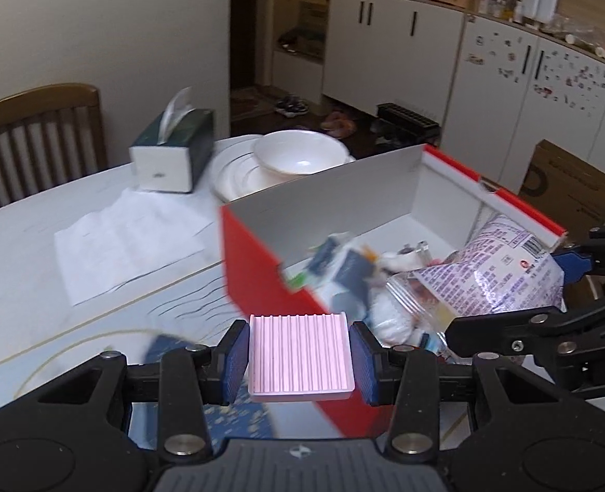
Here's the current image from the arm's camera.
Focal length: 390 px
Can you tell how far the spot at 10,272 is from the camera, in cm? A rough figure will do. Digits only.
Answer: 38
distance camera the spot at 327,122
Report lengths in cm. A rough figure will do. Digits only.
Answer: 255
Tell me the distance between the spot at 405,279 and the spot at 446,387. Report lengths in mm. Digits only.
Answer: 87
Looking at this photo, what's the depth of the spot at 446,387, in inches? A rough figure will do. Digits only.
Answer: 4
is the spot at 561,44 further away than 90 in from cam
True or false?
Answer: false
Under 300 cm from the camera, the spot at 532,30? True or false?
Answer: true
